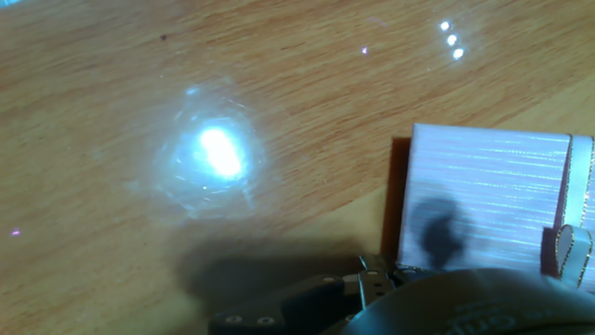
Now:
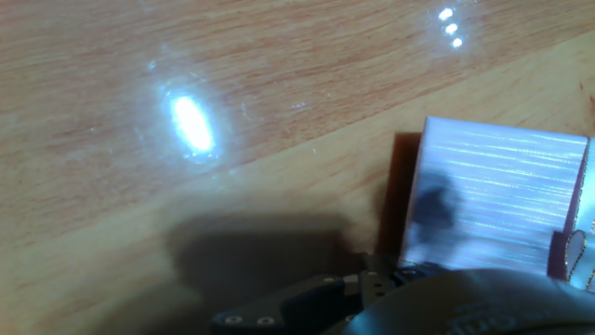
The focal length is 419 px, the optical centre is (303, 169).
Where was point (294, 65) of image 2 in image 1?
[378, 107]
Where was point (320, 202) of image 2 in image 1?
hidden
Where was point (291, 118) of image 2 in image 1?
[381, 158]
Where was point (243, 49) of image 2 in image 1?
[331, 98]
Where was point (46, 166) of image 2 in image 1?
[168, 226]
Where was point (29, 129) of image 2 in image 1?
[150, 194]
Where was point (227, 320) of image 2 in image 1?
on the gripper
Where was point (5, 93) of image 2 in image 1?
[125, 162]
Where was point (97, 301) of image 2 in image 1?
out of view
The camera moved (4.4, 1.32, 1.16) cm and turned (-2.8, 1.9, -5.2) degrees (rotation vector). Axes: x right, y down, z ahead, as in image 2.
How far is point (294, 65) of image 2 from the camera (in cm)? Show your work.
Match in image 1: (378, 107)
Lens distortion: small
Without the rotation = (378, 107) rotated by (2.8, -1.9, 5.2) degrees = (371, 93)
Parallax in x = 371 - 294 = 77 px
Pixels from centre = 371 - 303 = 68 px
Depth = (focal length · move right - pixels from centre · move ahead) / parallax = (419 · 4.4 - 68 · 1.16) / 77 = (1843.6 - 78.88) / 77 = 1764.72 / 77 = 22.9 cm
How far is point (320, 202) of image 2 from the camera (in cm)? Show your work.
Match in image 1: hidden, so can't triangulate
Depth by eye ≈ 23.5 cm
